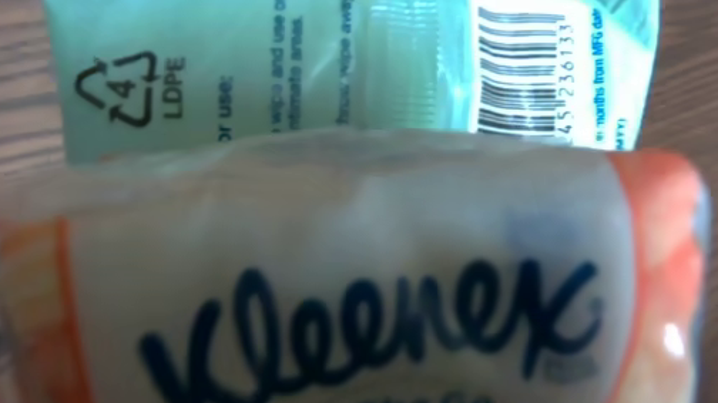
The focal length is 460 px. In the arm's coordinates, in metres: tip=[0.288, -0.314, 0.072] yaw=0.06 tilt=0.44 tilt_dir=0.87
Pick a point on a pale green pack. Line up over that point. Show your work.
Pale green pack: pixel (319, 60)
Spot straight below the gripper: (277, 265)
Error right in the picture ≈ 0.010 m
Error up in the picture ≈ 0.071 m
Picture right, in the arm's axes = (cos(yaw), sin(yaw)) = (cos(0.06), sin(0.06)) = (0.998, 0.060)
Picture up, in the arm's axes = (-sin(yaw), cos(yaw)) = (-0.060, 0.998)
Move = error right * picture right + error up * picture up = 0.010 * (0.998, 0.060) + 0.071 * (-0.060, 0.998) = (0.006, 0.071) m
New position = tip + move = (0.288, -0.314) + (0.006, 0.071) = (0.294, -0.243) m
Length of the move = sqrt(0.006^2 + 0.071^2) = 0.071 m
Already lined up (within 0.02 m)? 0.071 >= 0.02, so no
